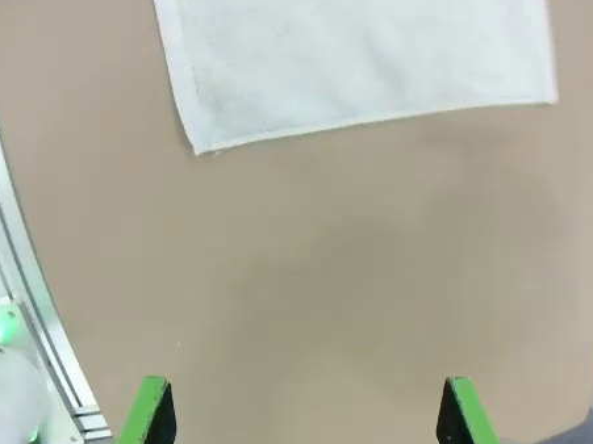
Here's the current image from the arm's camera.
Please report the distance between the lens and the spot at (26, 426). Use a full sentence.
Answer:
The spot at (26, 426) sits 49.7cm from the camera.
depth of the spot at (30, 264)
Use a full sentence.
Answer:
The depth at the spot at (30, 264) is 52.2cm.
Is the spot at (318, 304) less than 20cm away from where the picture was taken? Reply YES or NO.
Answer:
NO
Estimate the camera's range to the spot at (370, 100). Use a full sentence.
Answer:
Looking through the camera, the spot at (370, 100) is about 38.2cm away.
Is the camera more than 30cm away from the spot at (492, 398)? Reply YES or NO.
Answer:
YES
